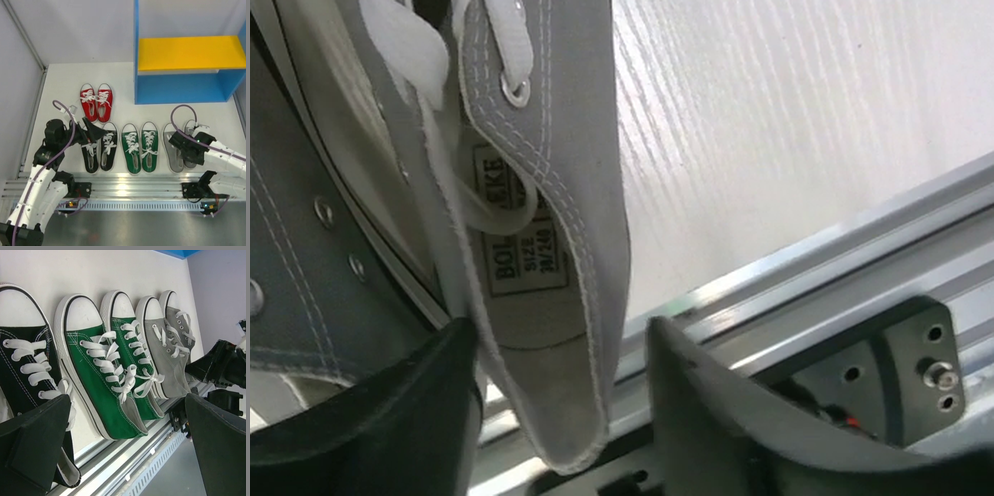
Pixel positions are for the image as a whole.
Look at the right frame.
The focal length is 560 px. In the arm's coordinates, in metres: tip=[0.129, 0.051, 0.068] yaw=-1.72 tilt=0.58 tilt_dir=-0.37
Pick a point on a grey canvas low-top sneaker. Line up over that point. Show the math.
Grey canvas low-top sneaker: pixel (545, 188)
Where the gripper would land: (542, 272)
Error right in the image ~ -0.004 m
Error up in the image ~ 0.039 m
Image right, in the arm's axes = (cos(yaw), sin(yaw)) = (cos(-1.72), sin(-1.72)) = (-0.149, -0.989)
Image up, in the arm's axes = (-sin(yaw), cos(yaw)) = (0.989, -0.149)
Move = error right * image right + error up * image up = -0.004 * (-0.149, -0.989) + 0.039 * (0.989, -0.149) = (0.039, -0.002) m
Goal = tip + move = (0.129, 0.051) + (0.039, -0.002) = (0.168, 0.049) m
Distance to move = sqrt(0.039**2 + (-0.002)**2) = 0.039 m
Lined up already (within 0.02 m)? 0.039 >= 0.02, so no
